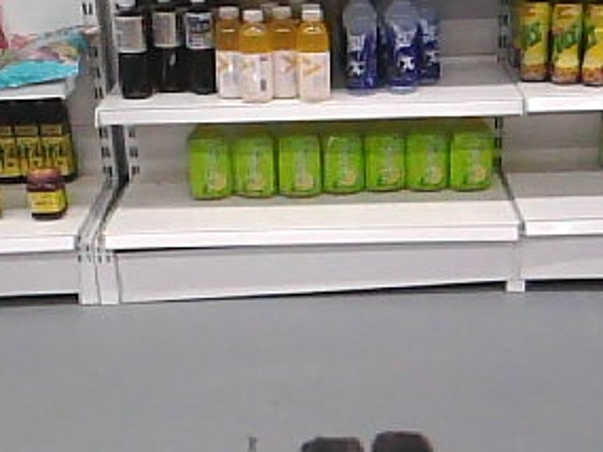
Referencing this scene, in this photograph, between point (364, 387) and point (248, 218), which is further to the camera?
point (248, 218)

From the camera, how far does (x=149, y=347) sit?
6.806 feet

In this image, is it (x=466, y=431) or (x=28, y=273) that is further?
(x=28, y=273)

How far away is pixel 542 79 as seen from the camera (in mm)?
2156

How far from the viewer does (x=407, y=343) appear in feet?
6.67

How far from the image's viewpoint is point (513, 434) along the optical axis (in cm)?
175.8

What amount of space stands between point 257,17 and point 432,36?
363 mm

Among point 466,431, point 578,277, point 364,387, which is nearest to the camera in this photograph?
point 466,431

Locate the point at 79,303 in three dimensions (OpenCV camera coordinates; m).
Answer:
(-0.468, 0.164, 2.235)

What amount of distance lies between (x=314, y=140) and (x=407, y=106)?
0.783 ft

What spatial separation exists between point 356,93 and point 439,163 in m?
0.25

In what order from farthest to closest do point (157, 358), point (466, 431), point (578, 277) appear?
point (578, 277) > point (157, 358) > point (466, 431)

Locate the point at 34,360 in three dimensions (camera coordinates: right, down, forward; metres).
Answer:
(-0.514, 0.261, 2.050)

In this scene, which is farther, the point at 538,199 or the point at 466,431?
the point at 538,199

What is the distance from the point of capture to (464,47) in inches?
93.65

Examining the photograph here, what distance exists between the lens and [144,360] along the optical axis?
2030mm

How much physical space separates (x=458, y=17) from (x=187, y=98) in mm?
639

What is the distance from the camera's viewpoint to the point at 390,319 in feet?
6.93

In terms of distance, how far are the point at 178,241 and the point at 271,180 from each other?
10.29 inches

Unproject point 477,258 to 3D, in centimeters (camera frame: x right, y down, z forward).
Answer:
(36.7, 6.9, 217.7)

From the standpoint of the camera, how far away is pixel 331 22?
7.459 feet

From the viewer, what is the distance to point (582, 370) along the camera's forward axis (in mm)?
1924

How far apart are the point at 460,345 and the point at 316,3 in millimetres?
809
